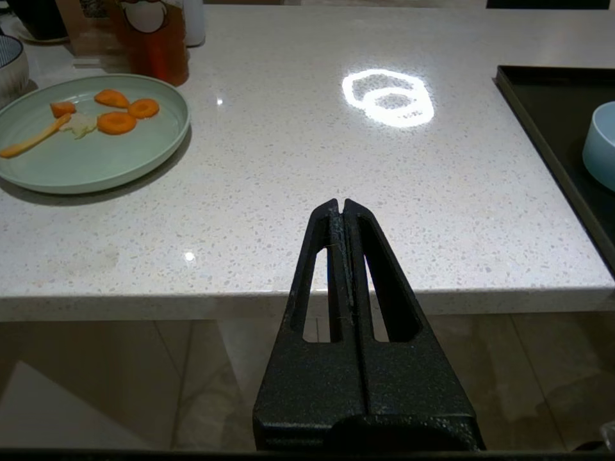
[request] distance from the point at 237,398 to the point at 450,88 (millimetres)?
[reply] Roughly 965 millimetres
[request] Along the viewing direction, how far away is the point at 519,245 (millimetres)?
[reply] Roughly 367 millimetres
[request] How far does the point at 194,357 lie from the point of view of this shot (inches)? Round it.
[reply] Roughly 48 inches
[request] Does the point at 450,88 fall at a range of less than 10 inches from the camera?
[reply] Nope
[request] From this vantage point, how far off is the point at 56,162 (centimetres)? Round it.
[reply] Roughly 42 centimetres
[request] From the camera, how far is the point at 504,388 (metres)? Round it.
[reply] Roughly 1.18 metres
